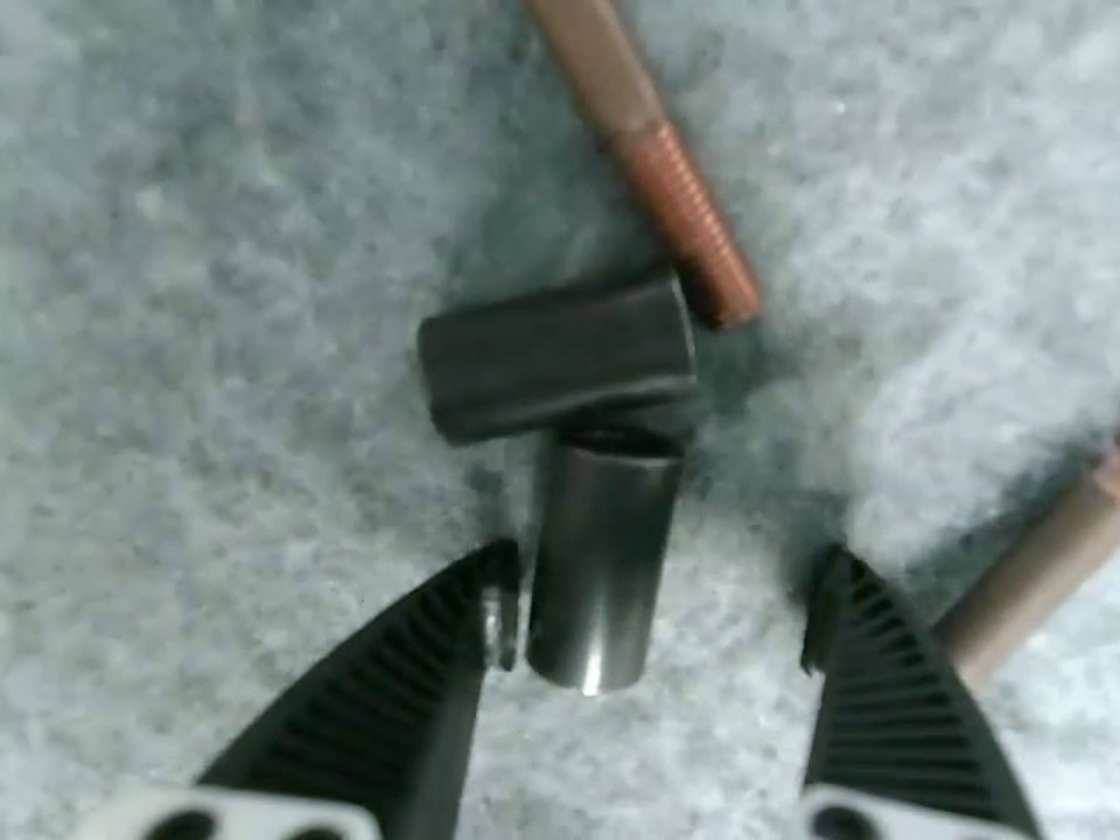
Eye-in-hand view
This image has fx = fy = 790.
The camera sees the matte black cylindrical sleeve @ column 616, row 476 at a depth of 10.0 cm.
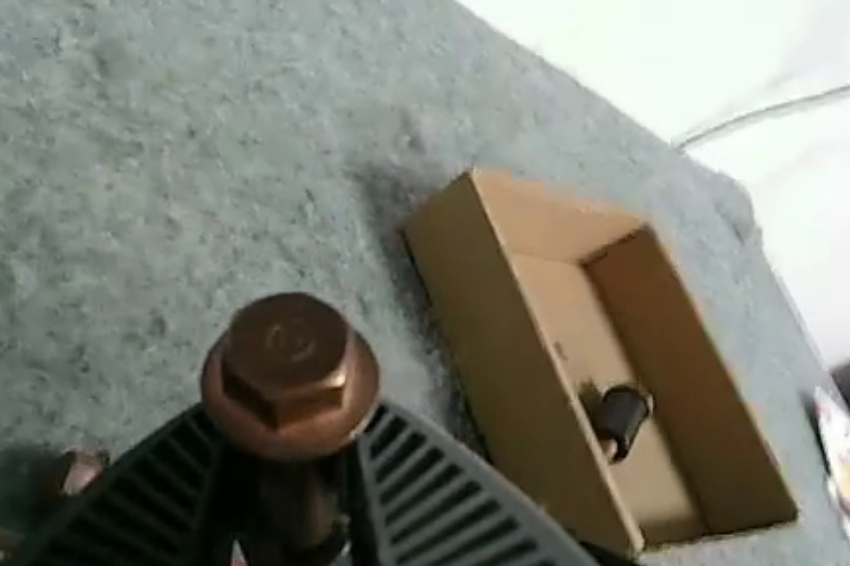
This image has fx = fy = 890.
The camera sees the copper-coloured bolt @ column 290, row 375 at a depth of 10.7 cm.
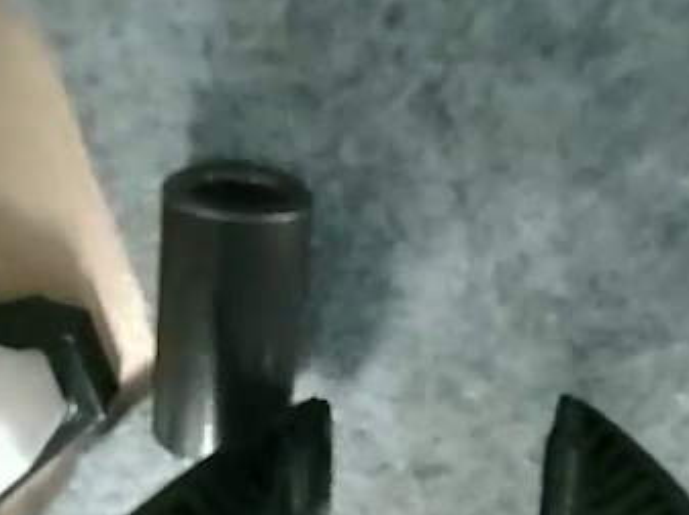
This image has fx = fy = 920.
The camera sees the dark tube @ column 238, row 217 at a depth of 10.4 cm.
